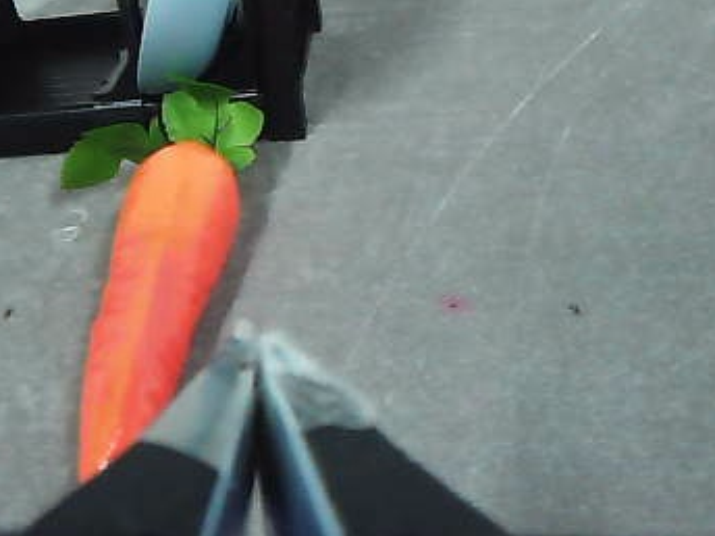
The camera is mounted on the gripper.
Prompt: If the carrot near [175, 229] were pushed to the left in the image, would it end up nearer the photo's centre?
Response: no

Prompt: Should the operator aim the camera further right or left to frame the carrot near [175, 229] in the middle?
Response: left

